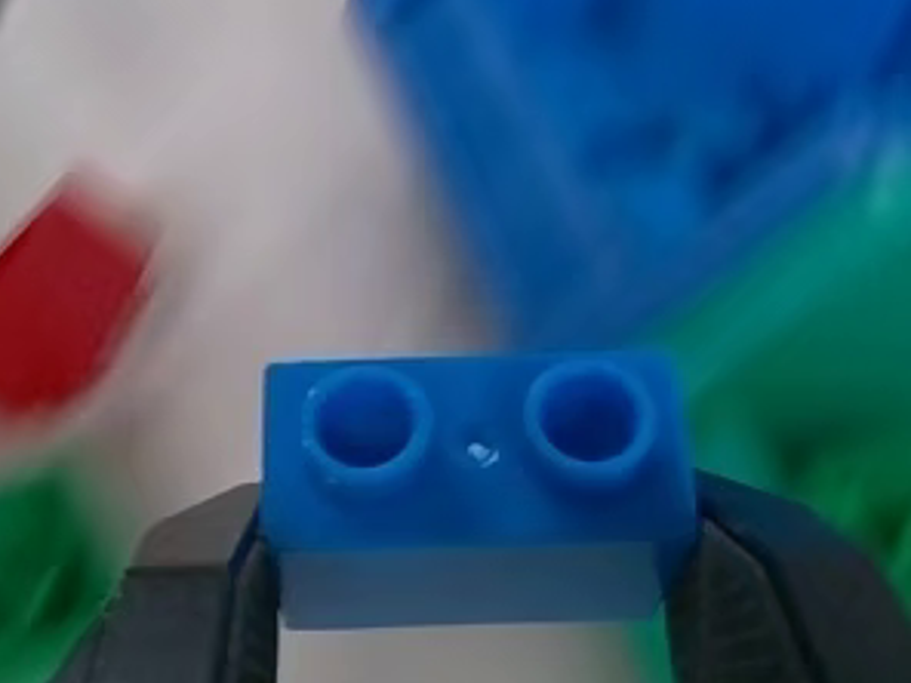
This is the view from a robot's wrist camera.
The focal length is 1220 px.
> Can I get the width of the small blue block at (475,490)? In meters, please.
about 0.032 meters
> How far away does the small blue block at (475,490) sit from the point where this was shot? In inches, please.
about 3.5 inches
